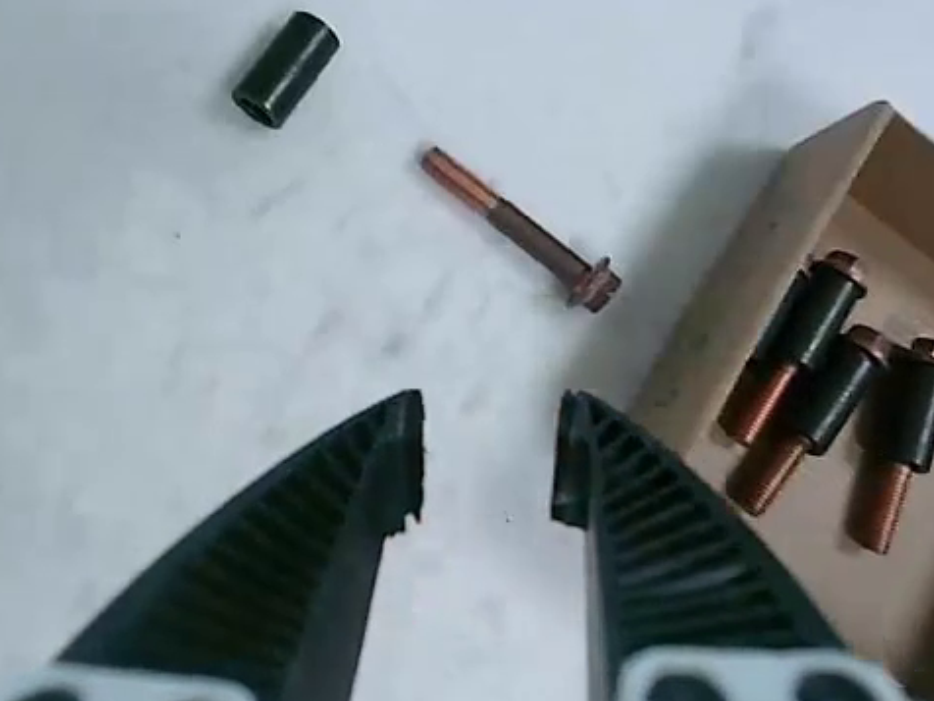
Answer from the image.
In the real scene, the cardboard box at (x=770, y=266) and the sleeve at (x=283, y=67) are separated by 15.8 cm, point to point.
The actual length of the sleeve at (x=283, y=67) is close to 3.7 cm.
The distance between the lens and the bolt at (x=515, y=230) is 28.4 cm.
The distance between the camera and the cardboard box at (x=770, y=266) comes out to 26.5 cm.
